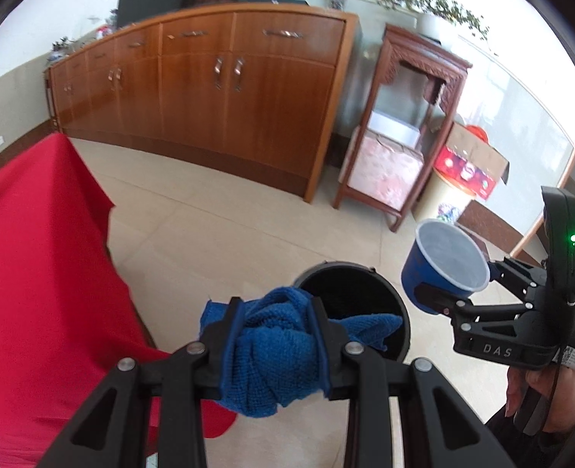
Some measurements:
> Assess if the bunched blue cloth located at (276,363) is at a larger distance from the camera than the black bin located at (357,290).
No
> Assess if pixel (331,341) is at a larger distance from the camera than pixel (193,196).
No
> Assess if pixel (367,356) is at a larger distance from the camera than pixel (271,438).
No
